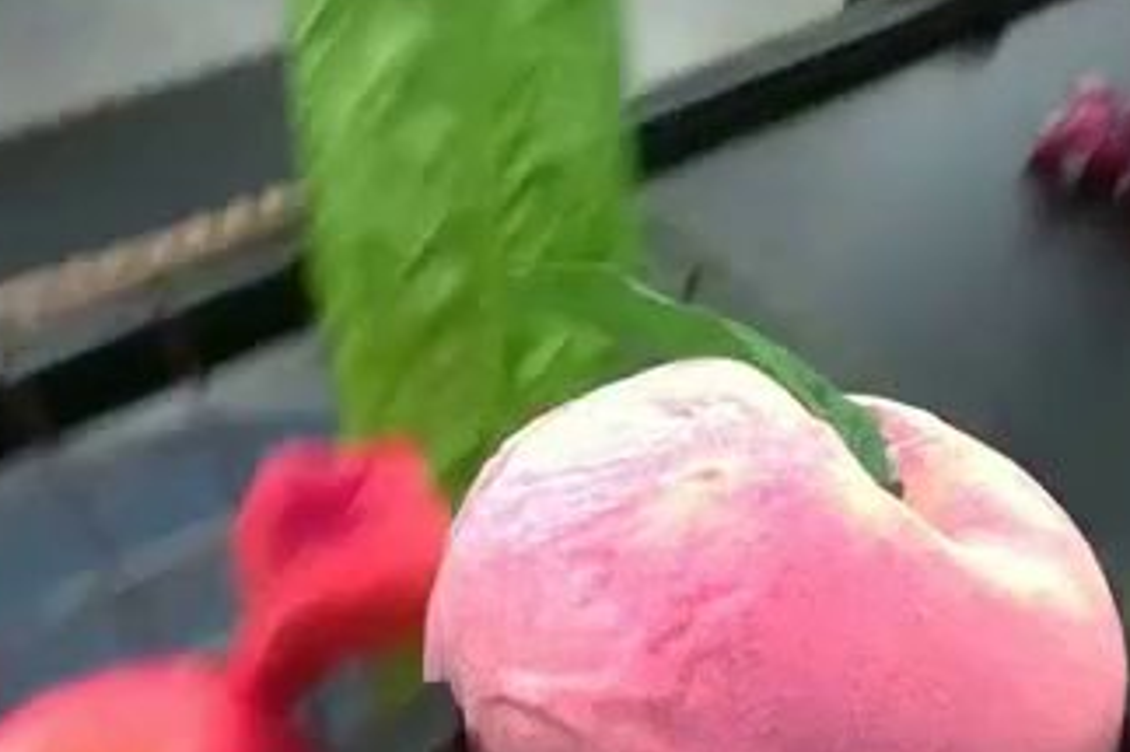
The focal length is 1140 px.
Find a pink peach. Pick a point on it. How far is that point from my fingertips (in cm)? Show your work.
Where the fingertips would meet: pixel (789, 737), depth ≈ 11.0 cm
Pink peach: pixel (781, 666), depth ≈ 8.5 cm
Ahead = object depth − fingertip depth = 8.5 − 11.0 = -2.5 cm
Right of the fingertips ≈ -0.3 cm
Down from the fingertips ≈ -0.9 cm
Straight-line distance = √(ahead² + right² + down²) = √((-2.5)² + (-0.3)² + (-0.9)²) = 2.7 cm
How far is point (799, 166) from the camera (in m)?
0.465
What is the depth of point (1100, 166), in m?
0.463
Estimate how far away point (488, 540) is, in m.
0.099
